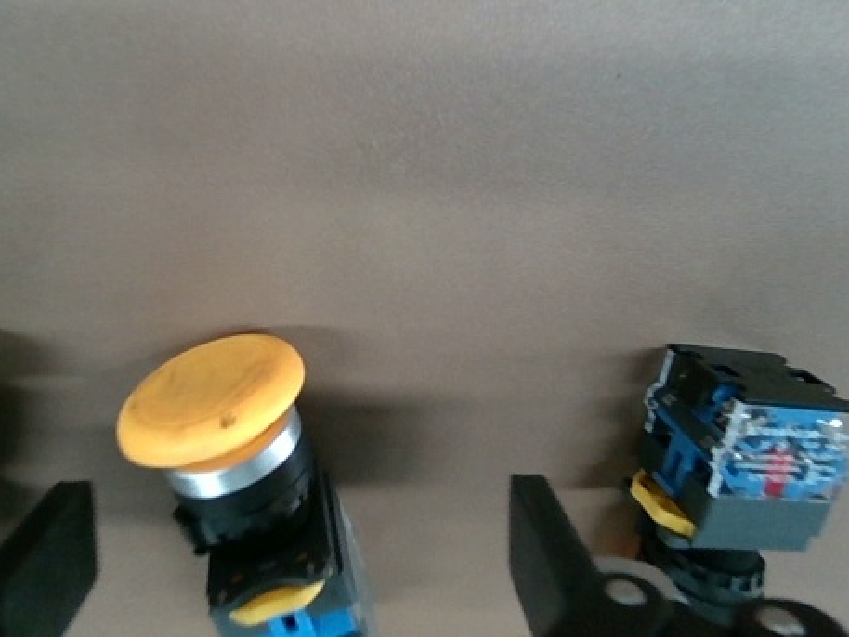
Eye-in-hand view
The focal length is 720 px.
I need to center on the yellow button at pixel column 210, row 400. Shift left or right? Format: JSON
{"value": "left"}
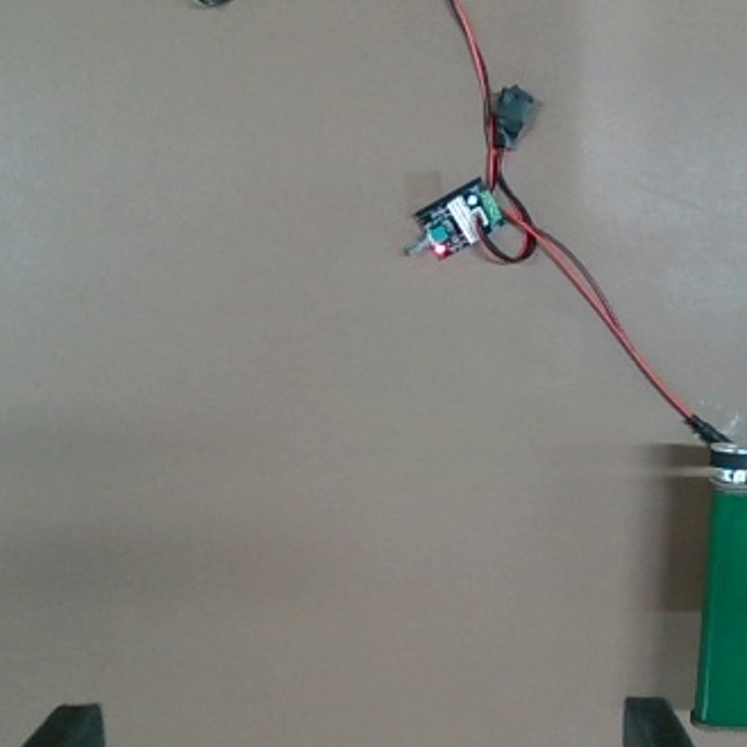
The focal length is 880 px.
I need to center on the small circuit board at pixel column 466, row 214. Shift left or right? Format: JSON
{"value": "right"}
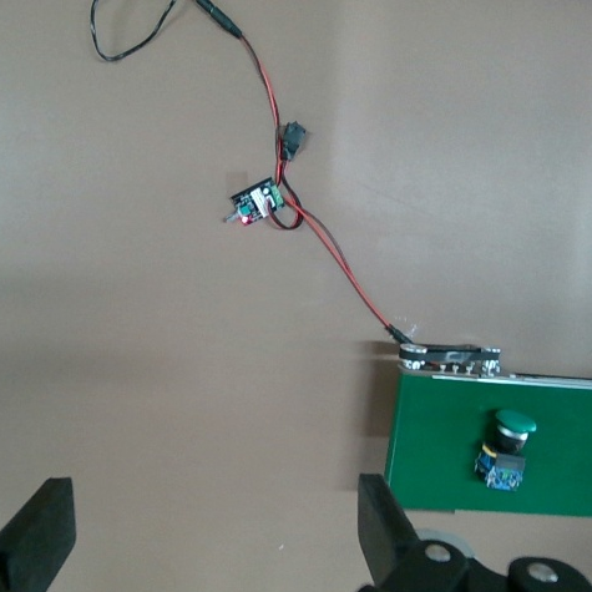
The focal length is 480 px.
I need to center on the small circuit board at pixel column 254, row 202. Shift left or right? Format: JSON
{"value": "right"}
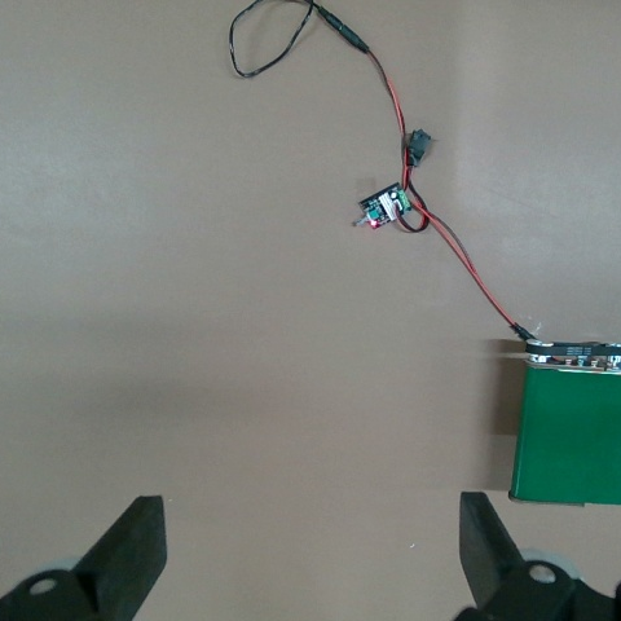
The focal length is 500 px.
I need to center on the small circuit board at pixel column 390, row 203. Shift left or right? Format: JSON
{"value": "right"}
